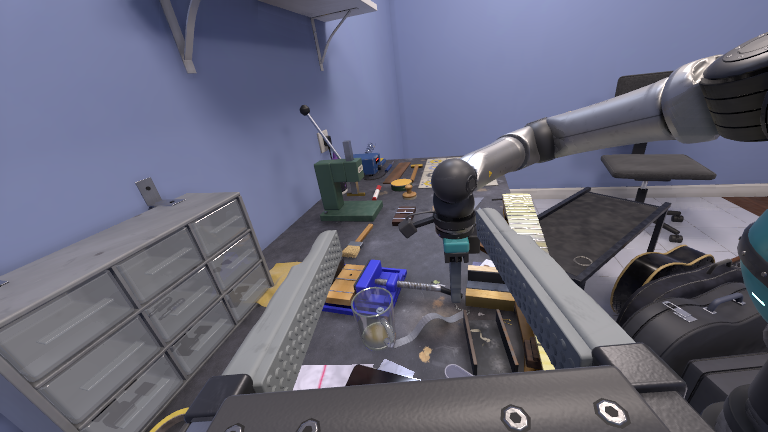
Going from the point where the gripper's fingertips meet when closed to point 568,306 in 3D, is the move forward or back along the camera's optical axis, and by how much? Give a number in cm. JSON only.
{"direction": "back", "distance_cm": 8.6}

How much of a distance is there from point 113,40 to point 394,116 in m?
2.047

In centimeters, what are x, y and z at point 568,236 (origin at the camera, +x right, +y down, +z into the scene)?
(75.9, 8.4, 116.1)

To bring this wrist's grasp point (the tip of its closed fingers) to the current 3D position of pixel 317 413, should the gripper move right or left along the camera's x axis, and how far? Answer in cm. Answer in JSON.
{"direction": "left", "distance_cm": 2.6}

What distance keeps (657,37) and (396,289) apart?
8.683ft

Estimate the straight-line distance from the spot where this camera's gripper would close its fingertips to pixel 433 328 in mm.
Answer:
388

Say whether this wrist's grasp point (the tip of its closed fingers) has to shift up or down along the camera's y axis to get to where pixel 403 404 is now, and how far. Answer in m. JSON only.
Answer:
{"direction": "down", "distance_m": 0.026}

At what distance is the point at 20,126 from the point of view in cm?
39.3

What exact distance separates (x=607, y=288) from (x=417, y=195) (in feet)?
4.136

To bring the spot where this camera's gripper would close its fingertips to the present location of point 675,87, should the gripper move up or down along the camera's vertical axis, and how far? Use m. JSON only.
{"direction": "up", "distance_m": 0.170}

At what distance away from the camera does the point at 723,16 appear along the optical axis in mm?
1792

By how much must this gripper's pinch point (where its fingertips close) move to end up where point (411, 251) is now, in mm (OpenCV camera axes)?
(58, 81, 558)

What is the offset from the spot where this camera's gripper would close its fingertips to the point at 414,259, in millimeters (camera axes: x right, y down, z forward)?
(62, 97, 524)

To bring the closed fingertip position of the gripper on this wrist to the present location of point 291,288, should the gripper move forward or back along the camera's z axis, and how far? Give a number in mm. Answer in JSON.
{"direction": "back", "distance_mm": 52}

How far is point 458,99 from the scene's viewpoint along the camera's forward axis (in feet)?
7.855

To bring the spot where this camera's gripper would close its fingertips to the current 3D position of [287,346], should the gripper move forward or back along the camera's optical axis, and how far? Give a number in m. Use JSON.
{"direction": "back", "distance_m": 0.075}

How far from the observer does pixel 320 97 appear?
119.2cm

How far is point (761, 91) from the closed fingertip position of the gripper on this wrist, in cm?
40.9

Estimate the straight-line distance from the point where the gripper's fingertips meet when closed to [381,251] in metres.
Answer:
0.582

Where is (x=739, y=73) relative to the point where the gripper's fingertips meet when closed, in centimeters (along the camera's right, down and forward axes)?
(35.4, -15.7, 12.4)
